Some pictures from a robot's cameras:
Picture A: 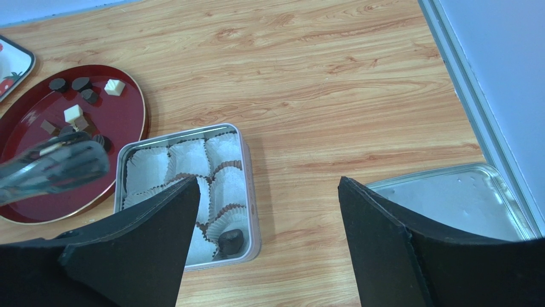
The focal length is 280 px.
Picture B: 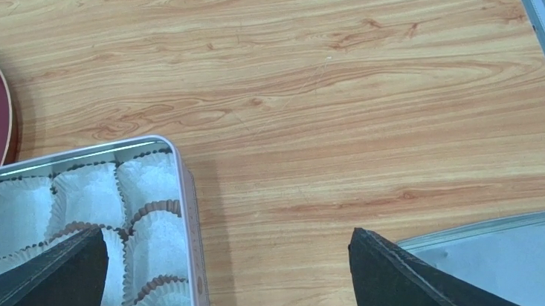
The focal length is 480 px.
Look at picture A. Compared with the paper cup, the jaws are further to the right in the image.
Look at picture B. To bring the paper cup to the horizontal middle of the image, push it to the right.
